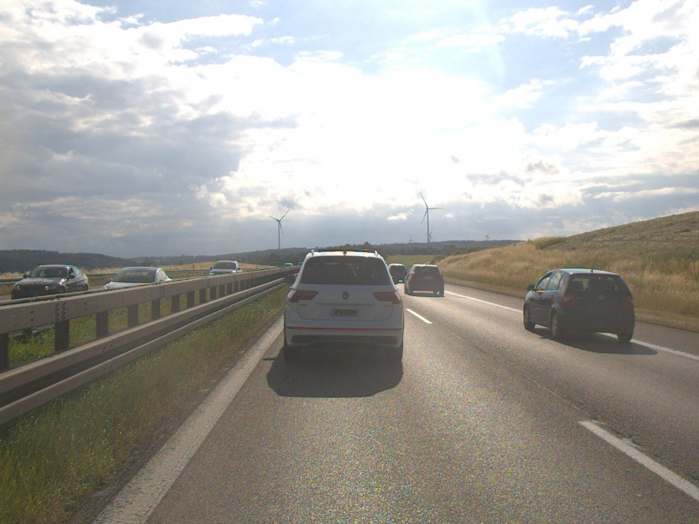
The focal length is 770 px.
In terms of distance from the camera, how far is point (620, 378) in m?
10.4

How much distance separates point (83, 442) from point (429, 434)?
2936mm

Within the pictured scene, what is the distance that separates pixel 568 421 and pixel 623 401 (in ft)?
4.98

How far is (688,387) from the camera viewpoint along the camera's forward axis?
9751mm

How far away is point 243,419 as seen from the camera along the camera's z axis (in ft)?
24.3

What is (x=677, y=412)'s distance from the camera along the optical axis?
801cm

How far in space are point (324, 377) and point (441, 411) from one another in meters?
2.68

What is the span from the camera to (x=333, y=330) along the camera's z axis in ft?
35.3

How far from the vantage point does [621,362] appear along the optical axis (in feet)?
39.6

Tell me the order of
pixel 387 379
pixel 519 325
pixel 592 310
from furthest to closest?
pixel 519 325
pixel 592 310
pixel 387 379

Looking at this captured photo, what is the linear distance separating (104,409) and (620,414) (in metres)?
5.02

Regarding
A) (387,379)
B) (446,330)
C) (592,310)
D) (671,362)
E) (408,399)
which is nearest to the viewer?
(408,399)

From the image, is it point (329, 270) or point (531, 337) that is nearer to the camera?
point (329, 270)

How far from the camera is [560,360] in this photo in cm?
1217

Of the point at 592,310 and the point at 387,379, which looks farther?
the point at 592,310

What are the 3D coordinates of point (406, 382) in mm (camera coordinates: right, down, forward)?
(735, 1464, 9780)

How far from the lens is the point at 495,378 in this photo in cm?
1016

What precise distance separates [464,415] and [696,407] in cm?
266

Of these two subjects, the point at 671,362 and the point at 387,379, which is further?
the point at 671,362

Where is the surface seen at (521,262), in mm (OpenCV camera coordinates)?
(17364, 12, 77452)

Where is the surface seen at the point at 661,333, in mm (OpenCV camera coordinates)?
(7416, 1619, 18231)

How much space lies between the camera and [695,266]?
43.3 meters

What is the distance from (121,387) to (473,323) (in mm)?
13466
